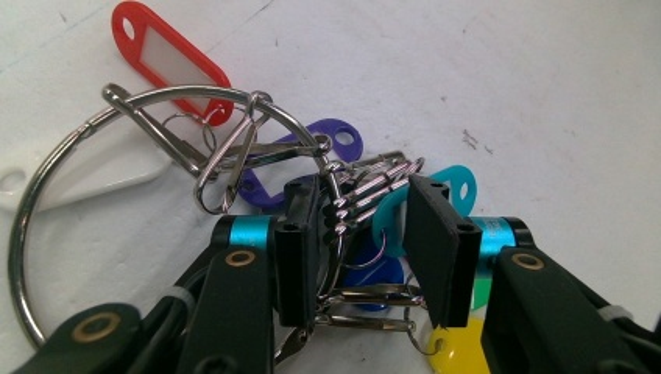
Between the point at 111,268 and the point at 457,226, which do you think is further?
the point at 111,268

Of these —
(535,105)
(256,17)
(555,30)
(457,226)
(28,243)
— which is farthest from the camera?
(555,30)

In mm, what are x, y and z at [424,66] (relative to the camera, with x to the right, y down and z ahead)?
(42, -54, 149)

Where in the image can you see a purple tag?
(339, 141)

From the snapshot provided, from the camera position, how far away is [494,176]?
143mm

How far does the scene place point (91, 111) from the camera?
10.8cm

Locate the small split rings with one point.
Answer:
(384,246)

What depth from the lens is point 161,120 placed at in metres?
0.112

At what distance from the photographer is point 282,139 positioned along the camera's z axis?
11.8 centimetres

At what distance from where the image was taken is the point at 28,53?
4.24 inches

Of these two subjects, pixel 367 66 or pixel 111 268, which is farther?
pixel 367 66

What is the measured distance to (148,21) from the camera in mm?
101

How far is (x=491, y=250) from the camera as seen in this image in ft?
0.242

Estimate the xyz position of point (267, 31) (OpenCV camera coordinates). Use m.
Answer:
(-0.025, -0.061, 0.133)

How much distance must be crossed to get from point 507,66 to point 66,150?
0.183 meters

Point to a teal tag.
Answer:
[460, 183]

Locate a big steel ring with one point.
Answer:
(24,226)

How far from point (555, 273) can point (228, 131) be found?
10.0cm

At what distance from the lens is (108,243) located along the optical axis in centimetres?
9.9

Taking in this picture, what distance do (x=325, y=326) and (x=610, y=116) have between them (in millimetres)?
180

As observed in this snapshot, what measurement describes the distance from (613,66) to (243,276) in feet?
0.749

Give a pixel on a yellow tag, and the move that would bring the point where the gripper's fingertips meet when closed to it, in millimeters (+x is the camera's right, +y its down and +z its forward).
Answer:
(448, 354), offset (29, 47, -4)

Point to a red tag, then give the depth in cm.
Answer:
(172, 58), 10.6 cm
